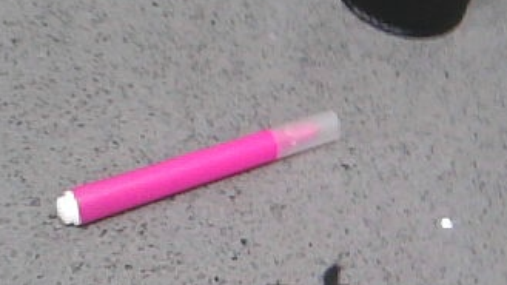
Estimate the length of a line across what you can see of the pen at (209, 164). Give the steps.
Physical size: about 13.4 cm
Endpoints: (58, 212), (340, 123)
Size in pixels = sqrt((340 - 58)^2 + (212 - 123)^2) = 296 px
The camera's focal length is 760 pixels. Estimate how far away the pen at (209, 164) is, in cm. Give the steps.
Depth = focal length * physical size / size in pixels = 760 * 13.4 / 296 = 34.4 cm
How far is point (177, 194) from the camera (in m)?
0.329
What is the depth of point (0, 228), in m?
0.301
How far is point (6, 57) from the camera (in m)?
0.351
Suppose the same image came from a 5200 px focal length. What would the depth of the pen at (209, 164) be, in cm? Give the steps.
Depth = focal length * physical size / size in pixels = 5200 * 13.4 / 296 = 235.4 cm
